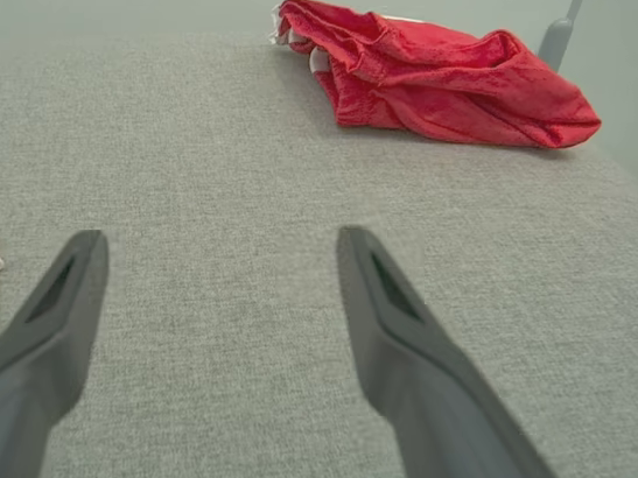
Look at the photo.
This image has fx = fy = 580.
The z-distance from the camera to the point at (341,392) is two hundred eight millimetres.
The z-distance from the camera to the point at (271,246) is two hundred fifty-three millimetres.
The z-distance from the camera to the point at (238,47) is four hundred twenty millimetres.
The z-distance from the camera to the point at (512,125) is three hundred forty-eight millimetres.
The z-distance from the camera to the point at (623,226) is three hundred twenty-one millimetres.
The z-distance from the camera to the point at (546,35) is nine hundred seventy-seven millimetres.
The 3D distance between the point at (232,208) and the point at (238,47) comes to two hundred two millimetres.
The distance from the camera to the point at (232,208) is two hundred sixty-six millimetres.
